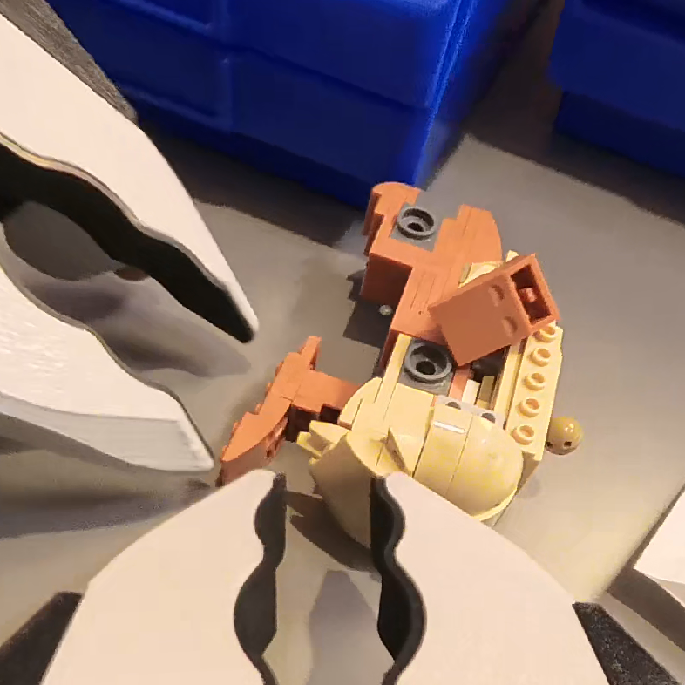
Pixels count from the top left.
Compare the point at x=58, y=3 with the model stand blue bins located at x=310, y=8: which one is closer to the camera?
the model stand blue bins located at x=310, y=8

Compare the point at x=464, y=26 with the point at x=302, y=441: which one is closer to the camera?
the point at x=302, y=441

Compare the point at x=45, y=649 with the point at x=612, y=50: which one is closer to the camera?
the point at x=45, y=649

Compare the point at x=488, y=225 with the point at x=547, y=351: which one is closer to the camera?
the point at x=547, y=351

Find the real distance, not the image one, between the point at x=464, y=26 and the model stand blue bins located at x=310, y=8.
0.04 metres

